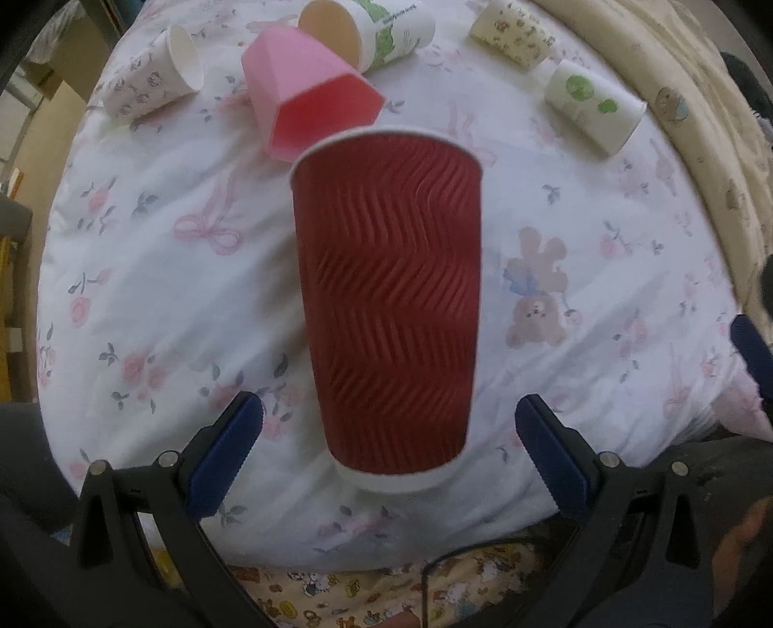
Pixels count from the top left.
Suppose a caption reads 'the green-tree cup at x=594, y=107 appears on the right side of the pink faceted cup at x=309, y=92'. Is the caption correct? yes
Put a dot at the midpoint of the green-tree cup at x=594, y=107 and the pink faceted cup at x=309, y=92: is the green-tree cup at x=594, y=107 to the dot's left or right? right
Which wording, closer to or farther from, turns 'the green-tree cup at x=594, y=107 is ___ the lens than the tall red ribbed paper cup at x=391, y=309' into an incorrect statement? closer to
